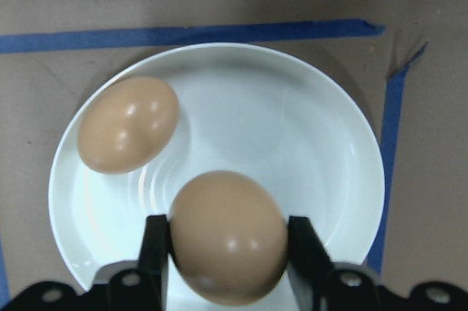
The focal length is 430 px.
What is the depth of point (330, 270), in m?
0.114
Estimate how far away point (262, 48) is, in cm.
20.8
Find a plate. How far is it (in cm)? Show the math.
Location: (263, 116)
Edges: (51, 176), (376, 144)
Size in pixels = sqrt((376 - 51)^2 + (176 - 144)^2) = 327 px
Actual size: about 17.4 cm
Depth = focal length * actual size / size in pixels = 430 * 17.4 / 327 = 22.9 cm
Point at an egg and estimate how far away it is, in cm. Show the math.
Location: (229, 227)
Edges: (228, 171), (228, 305)
Size in pixels = 305 - 171 = 134 px
Actual size: about 4.3 cm
Depth = focal length * actual size / size in pixels = 430 * 4.3 / 134 = 13.8 cm
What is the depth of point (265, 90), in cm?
22.8
